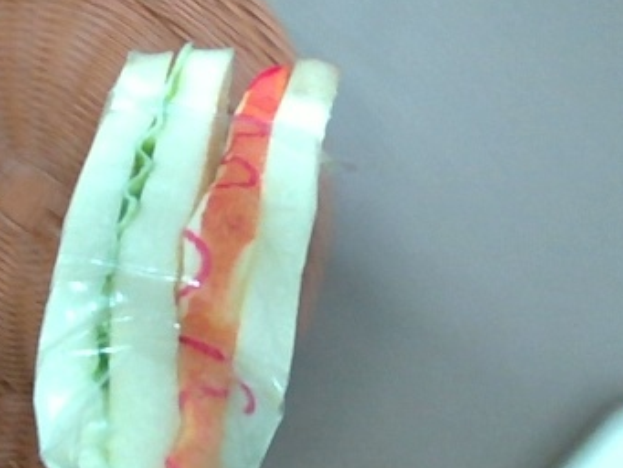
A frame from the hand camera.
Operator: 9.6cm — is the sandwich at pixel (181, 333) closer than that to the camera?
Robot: no
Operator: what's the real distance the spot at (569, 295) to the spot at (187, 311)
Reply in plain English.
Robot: Approximately 29.1cm.
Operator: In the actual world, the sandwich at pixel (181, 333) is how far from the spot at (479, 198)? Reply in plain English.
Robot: Straight line: 26.3cm.
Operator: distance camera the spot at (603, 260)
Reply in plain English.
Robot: 37.9cm, roughly.
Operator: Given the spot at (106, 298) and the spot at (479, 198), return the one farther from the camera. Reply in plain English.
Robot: The spot at (479, 198), I'd say.
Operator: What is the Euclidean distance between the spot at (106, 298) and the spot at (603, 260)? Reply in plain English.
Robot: Somewhere around 30.5cm.
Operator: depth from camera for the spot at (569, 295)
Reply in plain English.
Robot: I'd estimate 38.2cm.
